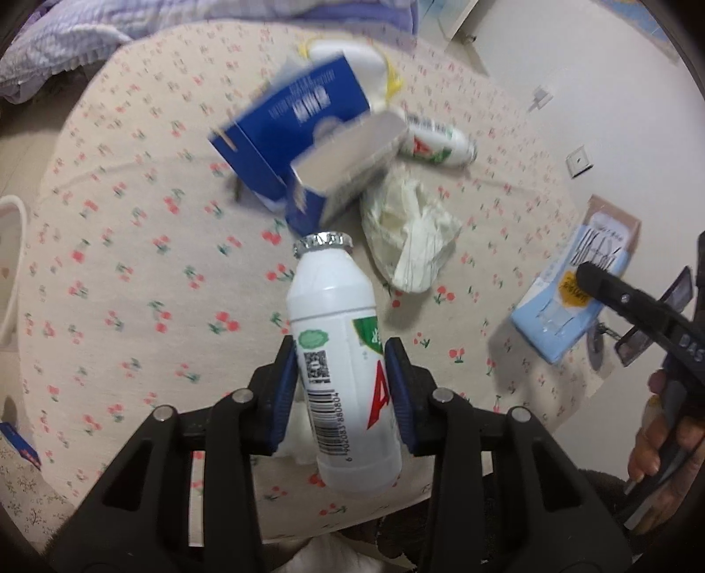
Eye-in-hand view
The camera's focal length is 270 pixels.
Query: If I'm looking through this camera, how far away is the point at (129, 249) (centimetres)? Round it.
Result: About 14 centimetres.
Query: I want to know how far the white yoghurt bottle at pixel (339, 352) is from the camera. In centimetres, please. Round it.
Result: Looks like 10 centimetres.
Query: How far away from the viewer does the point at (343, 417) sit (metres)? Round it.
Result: I'd say 0.09 metres.
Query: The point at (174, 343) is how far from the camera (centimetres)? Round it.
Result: About 13 centimetres.
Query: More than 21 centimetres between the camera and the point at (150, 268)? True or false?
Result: False.
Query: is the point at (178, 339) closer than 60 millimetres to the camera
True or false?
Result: False.
